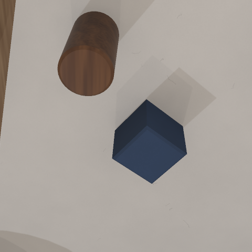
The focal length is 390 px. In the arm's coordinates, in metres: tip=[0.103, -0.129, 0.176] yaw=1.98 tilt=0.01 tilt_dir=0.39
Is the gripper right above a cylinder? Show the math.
Cylinder: at (90, 54)
Going straight down, the gripper lands at: (141, 18)
Gap right in the image: about -0.022 m
Gap up in the image: about 0.001 m
Image right, in the arm's axes = (cos(yaw), sin(yaw)) = (cos(1.98), sin(1.98)) = (-0.398, 0.917)
Image up, in the arm's axes = (-sin(yaw), cos(yaw)) = (-0.917, -0.398)
Move = gap right * image right + gap up * image up = -0.022 * (-0.398, 0.917) + 0.001 * (-0.917, -0.398) = (0.008, -0.021) m
Goal = tip + move = (0.103, -0.129) + (0.008, -0.021) = (0.111, -0.150) m
Length of the move = sqrt(0.008^2 + (-0.021)^2) = 0.022 m
Lined up (within 0.02 m)? 0.022 >= 0.02, so no
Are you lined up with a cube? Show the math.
Cube: at (149, 142)
Going straight down, the gripper lands at: (141, 18)
Gap right in the image: about 0.004 m
Gap up in the image: about -0.061 m
Image right, in the arm's axes = (cos(yaw), sin(yaw)) = (cos(1.98), sin(1.98)) = (-0.398, 0.917)
Image up, in the arm's axes = (-sin(yaw), cos(yaw)) = (-0.917, -0.398)
Move = gap right * image right + gap up * image up = 0.004 * (-0.398, 0.917) + (-0.061) * (-0.917, -0.398) = (0.054, 0.028) m
Goal = tip + move = (0.103, -0.129) + (0.054, 0.028) = (0.157, -0.101) m
Length of the move = sqrt(0.054^2 + 0.028^2) = 0.061 m
Lined up (within 0.02 m)? 0.061 >= 0.02, so no
